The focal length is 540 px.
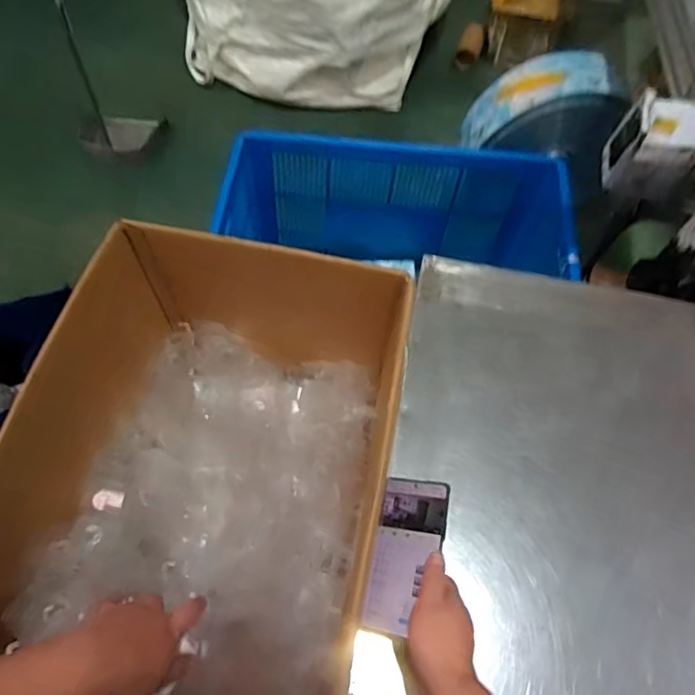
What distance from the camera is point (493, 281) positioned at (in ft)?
2.745

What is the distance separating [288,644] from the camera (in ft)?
1.891

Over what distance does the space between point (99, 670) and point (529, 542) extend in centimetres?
44.9

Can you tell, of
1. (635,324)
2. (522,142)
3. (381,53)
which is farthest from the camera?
(381,53)

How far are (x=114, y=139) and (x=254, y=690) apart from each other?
1.808 meters

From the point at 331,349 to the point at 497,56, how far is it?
6.163 feet

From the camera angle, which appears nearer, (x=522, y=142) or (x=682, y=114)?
(x=682, y=114)

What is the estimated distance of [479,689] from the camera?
1.440 feet

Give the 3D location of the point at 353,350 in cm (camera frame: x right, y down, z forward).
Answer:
(0.7, 0.6, 83.8)

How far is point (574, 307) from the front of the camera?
0.782m

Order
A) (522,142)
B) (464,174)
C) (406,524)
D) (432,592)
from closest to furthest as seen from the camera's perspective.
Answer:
(432,592) → (406,524) → (464,174) → (522,142)

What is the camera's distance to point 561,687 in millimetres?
549

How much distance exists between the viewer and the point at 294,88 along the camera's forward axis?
2.063 metres

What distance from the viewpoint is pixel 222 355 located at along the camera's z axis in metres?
0.863

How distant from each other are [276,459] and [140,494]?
196 millimetres

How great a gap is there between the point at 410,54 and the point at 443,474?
1.888m

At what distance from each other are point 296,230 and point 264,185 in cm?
16.7

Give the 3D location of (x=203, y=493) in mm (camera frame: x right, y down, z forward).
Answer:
(-209, 210, 758)

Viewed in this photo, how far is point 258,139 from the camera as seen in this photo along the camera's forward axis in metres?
1.353

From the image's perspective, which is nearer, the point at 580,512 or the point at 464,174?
the point at 580,512

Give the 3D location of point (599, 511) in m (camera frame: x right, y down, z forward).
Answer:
(0.280, 0.185, 0.629)

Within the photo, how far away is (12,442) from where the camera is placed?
53.2cm

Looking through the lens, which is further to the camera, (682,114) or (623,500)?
(682,114)
